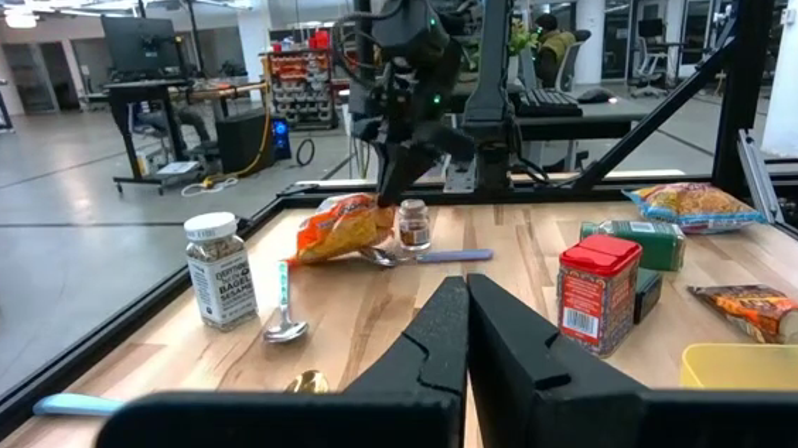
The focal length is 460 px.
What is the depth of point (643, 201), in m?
0.624
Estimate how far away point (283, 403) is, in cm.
3.5
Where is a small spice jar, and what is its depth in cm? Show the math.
Position in the image: (217, 253)
Edge pixels: (206, 214), (234, 327)
Span in the image = sqrt((234 - 206)**2 + (327 - 214)**2) = 116 px
Actual span ~ 11.5 cm
Depth = focal length * actual span / span in the image = 460 * 11.5 / 116 = 45.6 cm
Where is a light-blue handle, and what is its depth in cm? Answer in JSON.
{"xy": [70, 404], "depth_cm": 34.4}
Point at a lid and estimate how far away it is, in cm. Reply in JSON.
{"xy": [211, 225], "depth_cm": 42.2}
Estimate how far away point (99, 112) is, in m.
5.711
